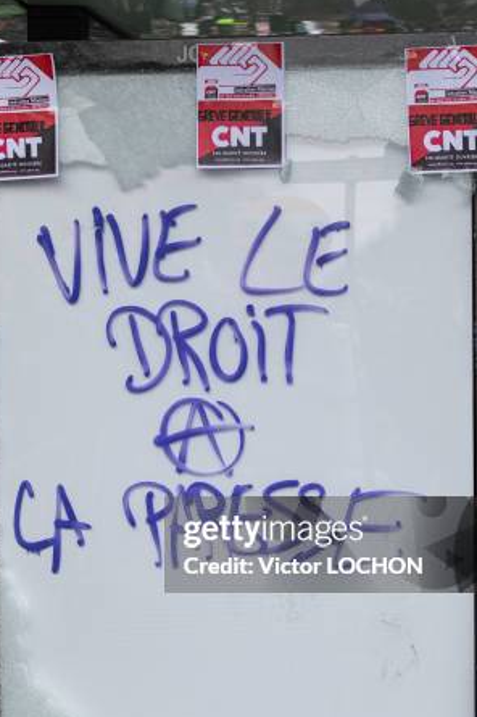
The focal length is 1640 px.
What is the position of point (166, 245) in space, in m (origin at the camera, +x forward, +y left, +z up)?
(3.80, 0.17, 0.26)

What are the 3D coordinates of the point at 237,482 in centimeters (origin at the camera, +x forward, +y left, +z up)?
(379, 0, -29)

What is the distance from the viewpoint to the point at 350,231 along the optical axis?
12.3 feet

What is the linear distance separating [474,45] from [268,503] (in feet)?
3.72

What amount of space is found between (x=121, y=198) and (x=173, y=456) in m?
0.61

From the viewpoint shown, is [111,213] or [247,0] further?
[247,0]

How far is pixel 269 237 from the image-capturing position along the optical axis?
3764mm

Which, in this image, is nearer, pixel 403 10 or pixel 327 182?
pixel 327 182

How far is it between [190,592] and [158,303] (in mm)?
676

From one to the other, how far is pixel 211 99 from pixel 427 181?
0.52 meters

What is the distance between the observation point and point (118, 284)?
382cm

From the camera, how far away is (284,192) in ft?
12.3

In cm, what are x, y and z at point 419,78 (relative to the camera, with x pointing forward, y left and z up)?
(366, -40, 62)

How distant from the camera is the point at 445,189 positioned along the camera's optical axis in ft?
12.2

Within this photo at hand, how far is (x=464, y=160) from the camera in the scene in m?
3.68

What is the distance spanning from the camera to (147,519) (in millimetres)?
3816

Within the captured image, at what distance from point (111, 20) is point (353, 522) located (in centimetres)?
253

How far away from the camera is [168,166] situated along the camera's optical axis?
12.4ft

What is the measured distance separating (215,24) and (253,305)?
8.58 ft

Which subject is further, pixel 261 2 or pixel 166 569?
pixel 261 2

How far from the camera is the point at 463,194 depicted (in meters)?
3.71
